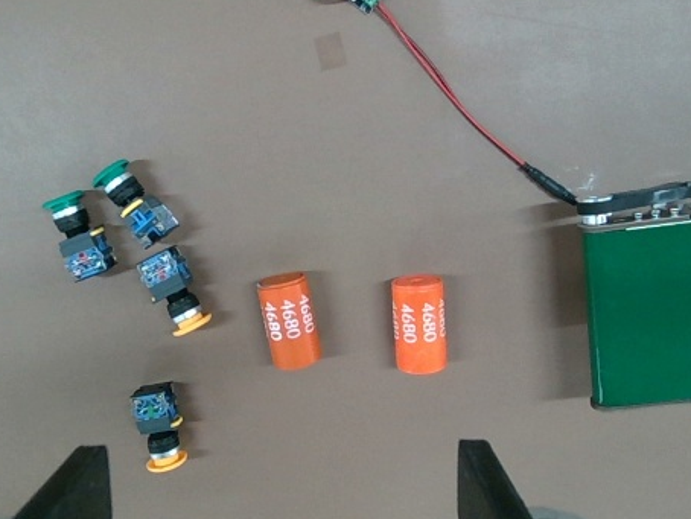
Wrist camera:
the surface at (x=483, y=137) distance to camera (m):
0.528
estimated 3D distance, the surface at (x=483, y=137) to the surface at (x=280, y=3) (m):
0.215
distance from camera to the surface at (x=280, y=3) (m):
0.506
